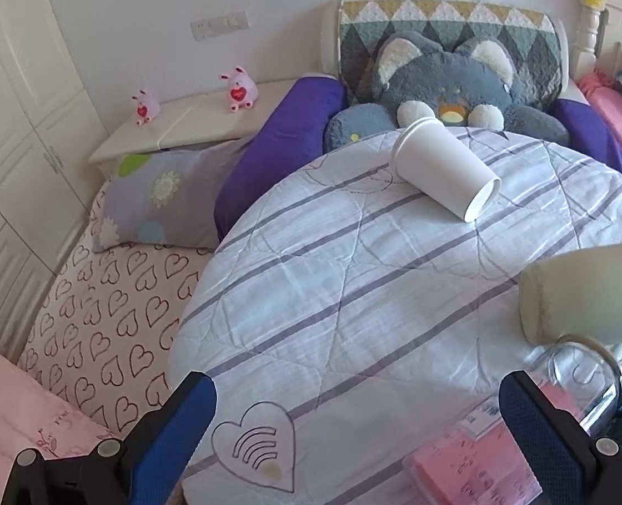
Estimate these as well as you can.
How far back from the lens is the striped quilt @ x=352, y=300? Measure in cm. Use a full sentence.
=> The striped quilt @ x=352, y=300 sits 27.1 centimeters from the camera.
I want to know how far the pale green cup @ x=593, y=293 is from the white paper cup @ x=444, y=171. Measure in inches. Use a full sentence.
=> The distance of the pale green cup @ x=593, y=293 from the white paper cup @ x=444, y=171 is about 6.6 inches.
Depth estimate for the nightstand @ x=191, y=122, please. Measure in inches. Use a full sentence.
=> The nightstand @ x=191, y=122 has a depth from the camera of 46.7 inches.
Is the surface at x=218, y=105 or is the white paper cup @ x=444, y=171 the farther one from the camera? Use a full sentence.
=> Of the surface at x=218, y=105 and the white paper cup @ x=444, y=171, the one with the larger depth is the surface at x=218, y=105.
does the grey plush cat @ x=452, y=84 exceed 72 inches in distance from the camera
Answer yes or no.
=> no
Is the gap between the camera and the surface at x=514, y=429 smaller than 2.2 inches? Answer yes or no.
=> no
